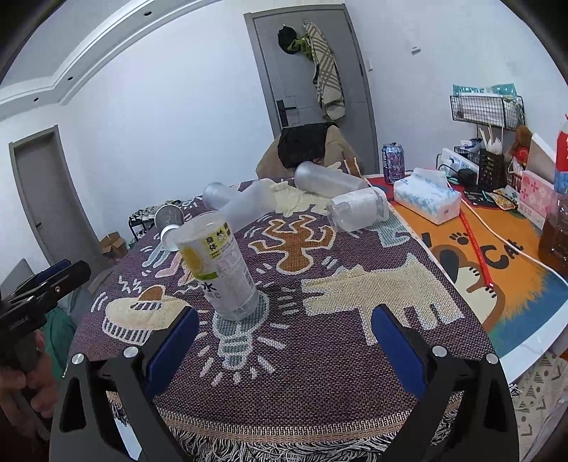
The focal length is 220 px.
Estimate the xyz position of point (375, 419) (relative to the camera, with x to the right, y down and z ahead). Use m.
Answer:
(0.080, 0.154, 0.131)

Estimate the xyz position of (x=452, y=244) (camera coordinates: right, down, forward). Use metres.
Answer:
(0.295, 0.003, 0.299)

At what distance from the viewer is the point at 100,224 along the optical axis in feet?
7.086

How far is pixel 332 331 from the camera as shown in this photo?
0.750 ft

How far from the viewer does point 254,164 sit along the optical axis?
1.841 m

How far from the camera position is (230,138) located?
1711 millimetres

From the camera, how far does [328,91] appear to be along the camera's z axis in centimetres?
135.5

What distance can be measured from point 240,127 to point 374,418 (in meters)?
1.965

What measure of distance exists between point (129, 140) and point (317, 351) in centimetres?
246.1

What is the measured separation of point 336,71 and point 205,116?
1171 mm

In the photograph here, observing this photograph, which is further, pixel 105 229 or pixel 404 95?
pixel 105 229

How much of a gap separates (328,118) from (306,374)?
70.30 inches

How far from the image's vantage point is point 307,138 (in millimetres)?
1027

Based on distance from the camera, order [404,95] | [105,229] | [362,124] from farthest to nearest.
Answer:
[105,229] → [362,124] → [404,95]

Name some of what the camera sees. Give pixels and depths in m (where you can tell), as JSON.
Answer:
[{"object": "cup", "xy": [220, 263], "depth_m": 0.218}, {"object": "purple can", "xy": [393, 158], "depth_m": 0.510}, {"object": "orange mat", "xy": [497, 270]}, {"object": "tissue box", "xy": [426, 199], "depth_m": 0.354}]

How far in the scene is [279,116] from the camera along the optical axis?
5.281 feet

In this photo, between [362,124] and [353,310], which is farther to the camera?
[362,124]

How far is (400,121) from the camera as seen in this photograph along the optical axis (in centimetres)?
115.3
